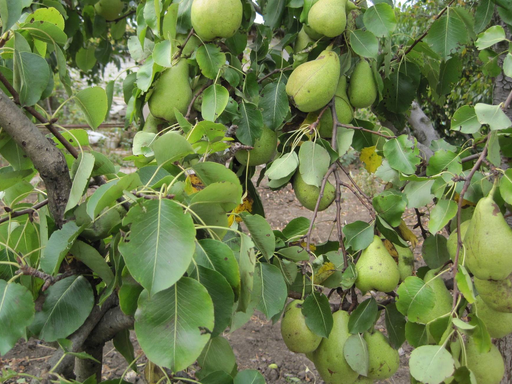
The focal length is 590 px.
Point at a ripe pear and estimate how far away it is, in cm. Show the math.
Location: (489, 242)
Endpoints: (493, 187), (494, 279)
Size in the image = sqrt((494 - 493)^2 + (279 - 187)^2) = 92 px
Actual size ≈ 9.3 cm
Depth = focal length * actual size / size in the image = 590 * 9.3 / 92 = 59.6 cm
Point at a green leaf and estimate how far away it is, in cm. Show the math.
Location: (158, 243)
Endpoints: (153, 295), (162, 199)
Size in the image = sqrt((162 - 153)^2 + (295 - 199)^2) = 96 px
Actual size ≈ 7.8 cm
Depth = focal length * actual size / size in the image = 590 * 7.8 / 96 = 47.9 cm
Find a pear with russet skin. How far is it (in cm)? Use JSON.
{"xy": [216, 8], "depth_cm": 72.5}
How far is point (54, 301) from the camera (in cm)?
59.1
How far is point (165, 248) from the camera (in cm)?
47.3
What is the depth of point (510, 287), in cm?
60.5
